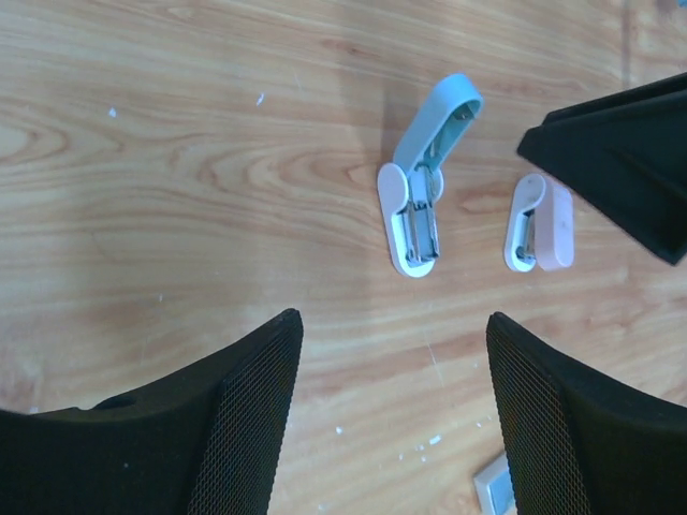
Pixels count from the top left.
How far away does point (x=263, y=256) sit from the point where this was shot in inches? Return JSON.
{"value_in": 9}
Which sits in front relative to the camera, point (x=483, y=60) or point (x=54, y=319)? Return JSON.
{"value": "point (x=54, y=319)"}
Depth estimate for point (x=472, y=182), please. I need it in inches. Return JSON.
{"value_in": 12}
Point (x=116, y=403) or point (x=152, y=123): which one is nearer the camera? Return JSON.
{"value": "point (x=116, y=403)"}
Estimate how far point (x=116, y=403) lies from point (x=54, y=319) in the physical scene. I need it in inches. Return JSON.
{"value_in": 5}
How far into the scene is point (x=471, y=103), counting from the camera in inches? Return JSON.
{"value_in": 8}
